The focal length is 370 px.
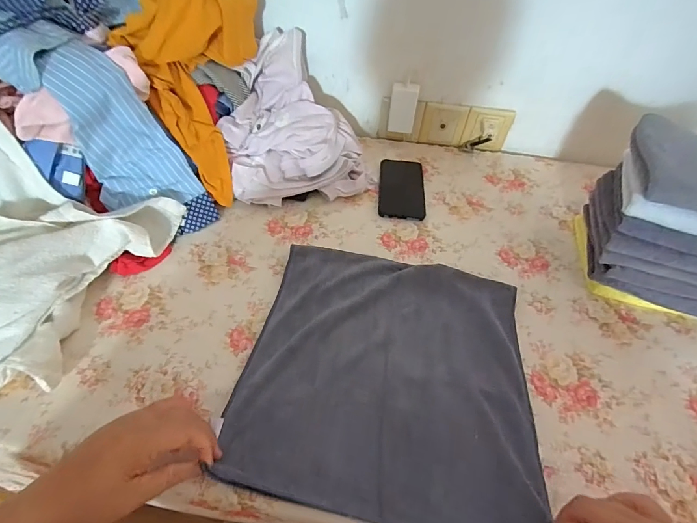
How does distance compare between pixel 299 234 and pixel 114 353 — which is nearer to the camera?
pixel 114 353

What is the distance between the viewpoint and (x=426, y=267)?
53.6cm

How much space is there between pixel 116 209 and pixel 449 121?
2.064 feet

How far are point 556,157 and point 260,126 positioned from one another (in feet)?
1.938

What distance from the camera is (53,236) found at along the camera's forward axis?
444 mm

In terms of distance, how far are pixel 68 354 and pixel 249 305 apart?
221 mm

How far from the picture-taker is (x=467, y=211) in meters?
0.650

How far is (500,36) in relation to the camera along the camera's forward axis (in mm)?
672

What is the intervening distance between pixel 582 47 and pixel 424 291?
0.536 metres

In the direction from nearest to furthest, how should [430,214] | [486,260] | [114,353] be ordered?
1. [114,353]
2. [486,260]
3. [430,214]

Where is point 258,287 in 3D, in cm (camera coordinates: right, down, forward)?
(-12.8, 3.8, 51.2)

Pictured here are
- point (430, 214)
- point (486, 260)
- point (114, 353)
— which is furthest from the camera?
point (430, 214)

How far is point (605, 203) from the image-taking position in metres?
0.550

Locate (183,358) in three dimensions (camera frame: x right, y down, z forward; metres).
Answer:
(-0.201, 0.117, 0.432)

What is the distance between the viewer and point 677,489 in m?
0.384

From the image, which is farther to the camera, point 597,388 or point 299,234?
point 299,234

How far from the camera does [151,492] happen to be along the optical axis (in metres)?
0.297

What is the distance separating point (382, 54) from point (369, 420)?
0.648 meters

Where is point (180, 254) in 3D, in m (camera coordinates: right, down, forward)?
(-0.252, -0.010, 0.539)

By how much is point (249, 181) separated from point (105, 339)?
0.316 meters

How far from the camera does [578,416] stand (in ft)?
1.390

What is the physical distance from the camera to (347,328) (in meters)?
0.470

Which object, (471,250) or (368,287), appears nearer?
(368,287)
